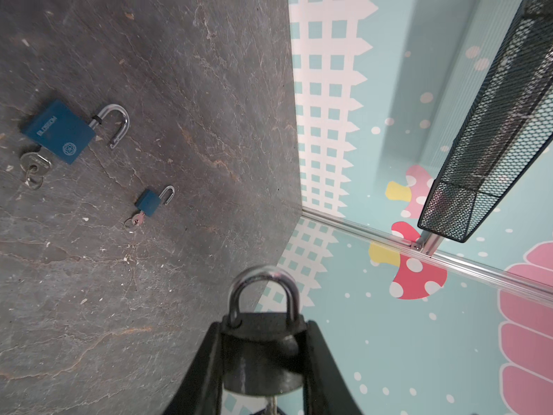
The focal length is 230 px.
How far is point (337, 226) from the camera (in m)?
0.903
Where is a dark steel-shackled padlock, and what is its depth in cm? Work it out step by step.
Position in the image: (263, 366)
Opposite edges: (221, 330), (304, 330)
Span in pixels = 304 - 221 = 83 px
Real span ≈ 3.1 cm
Distance = focal length * real span / span in pixels = 230 * 3.1 / 83 = 8.6 cm
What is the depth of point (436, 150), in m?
0.554
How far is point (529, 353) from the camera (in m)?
0.598
